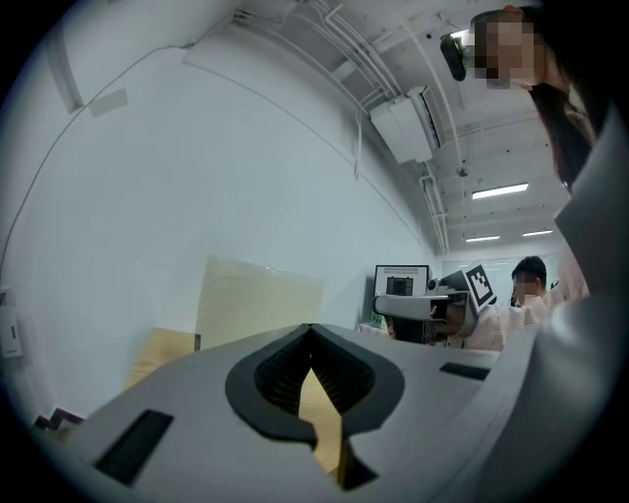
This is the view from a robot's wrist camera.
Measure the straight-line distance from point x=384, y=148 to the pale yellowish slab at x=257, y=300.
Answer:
Roughly 288.3 centimetres in a straight line.
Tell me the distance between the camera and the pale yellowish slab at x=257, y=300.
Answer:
The camera is 25.0 centimetres from the pale yellowish slab at x=257, y=300.
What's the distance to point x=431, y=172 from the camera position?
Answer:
I'd say 197.6 centimetres.
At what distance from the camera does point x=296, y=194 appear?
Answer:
It's 85.2 centimetres away.
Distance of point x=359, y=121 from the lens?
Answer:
Estimated at 138.2 centimetres.
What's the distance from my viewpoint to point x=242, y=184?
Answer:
Around 63.7 centimetres.
